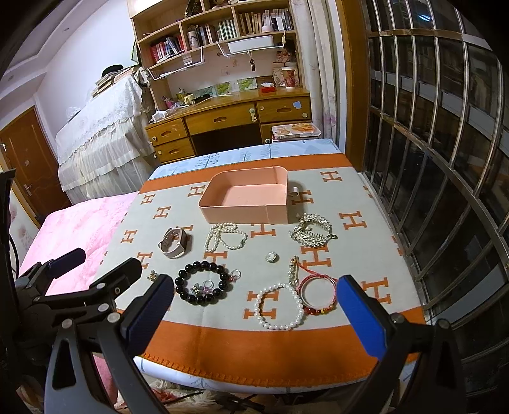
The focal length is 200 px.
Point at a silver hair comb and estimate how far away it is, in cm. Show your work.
Location: (313, 232)
Endpoints: (298, 221), (328, 241)
Size in pixels = √((328 − 298)² + (241 − 221)²) = 36 px
Real size ≈ 6.4 cm
Distance from the camera = focal length × real size / size in pixels = 200 × 6.4 / 36 = 35.6 cm
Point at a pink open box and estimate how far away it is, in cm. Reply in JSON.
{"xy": [244, 197], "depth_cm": 43.6}
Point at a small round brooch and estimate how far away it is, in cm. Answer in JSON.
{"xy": [271, 256], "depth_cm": 31.3}
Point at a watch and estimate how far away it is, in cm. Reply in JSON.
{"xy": [174, 244], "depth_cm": 37.9}
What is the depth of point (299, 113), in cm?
106.2
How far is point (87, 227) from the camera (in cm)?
73.9
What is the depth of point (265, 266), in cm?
30.7
